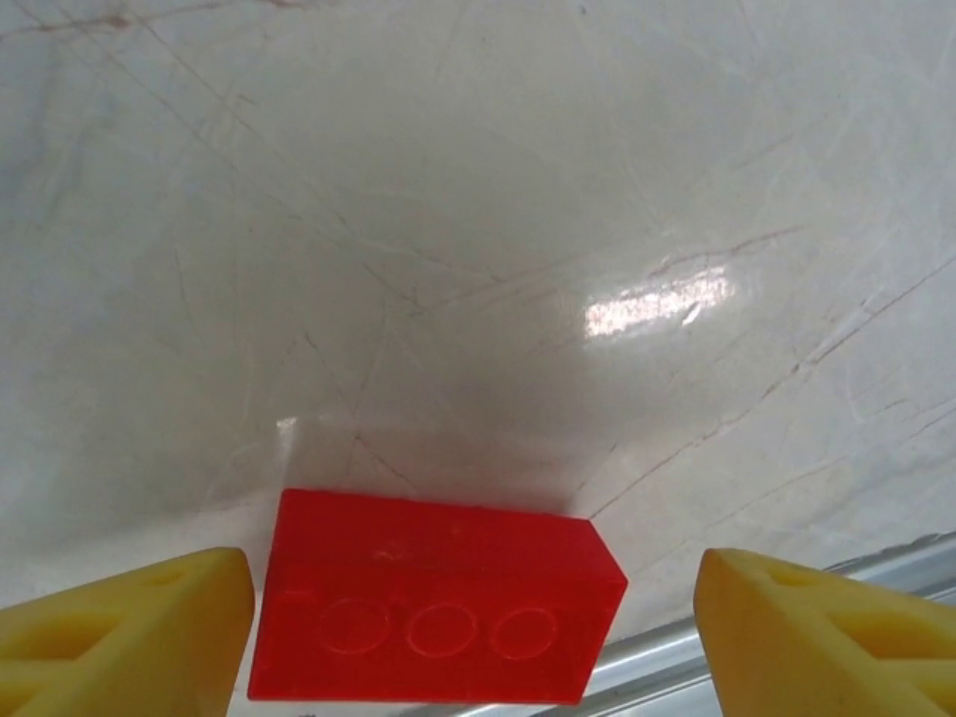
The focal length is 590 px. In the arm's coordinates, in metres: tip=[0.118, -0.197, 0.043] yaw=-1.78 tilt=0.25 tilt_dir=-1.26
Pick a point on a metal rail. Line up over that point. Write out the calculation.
Metal rail: pixel (665, 640)
Where the gripper would land: (456, 529)
Gap right in the image ≈ 0.057 m
Gap up in the image ≈ -0.052 m
Image right, in the arm's axes = (cos(yaw), sin(yaw)) = (cos(-1.78), sin(-1.78)) = (-0.208, -0.978)
Image up, in the arm's axes = (-sin(yaw), cos(yaw)) = (0.978, -0.208)
Move = gap right · image right + gap up · image up = 0.057 · (-0.208, -0.978) + (-0.052) · (0.978, -0.208) = (-0.063, -0.045) m
New position = tip + move = (0.118, -0.197) + (-0.063, -0.045) = (0.055, -0.242) m
Length of the move = √((-0.063)² + (-0.045)²) = 0.077 m
Lined up before the move (within 0.02 m)? 0.077 ≥ 0.02, so no
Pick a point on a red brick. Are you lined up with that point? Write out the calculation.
Red brick: pixel (433, 620)
Where the gripper would land: (456, 529)
Gap right in the image ≈ -0.005 m
Gap up in the image ≈ -0.013 m
Image right, in the arm's axes = (cos(yaw), sin(yaw)) = (cos(-1.78), sin(-1.78)) = (-0.208, -0.978)
Image up, in the arm's axes = (-sin(yaw), cos(yaw)) = (0.978, -0.208)
Move = gap right · image right + gap up · image up = -0.005 · (-0.208, -0.978) + (-0.013) · (0.978, -0.208) = (-0.012, 0.008) m
New position = tip + move = (0.118, -0.197) + (-0.012, 0.008) = (0.106, -0.189) m
Length of the move = √((-0.012)² + 0.008²) = 0.014 m
Lined up (within 0.02 m)? 0.014 < 0.02, so yes
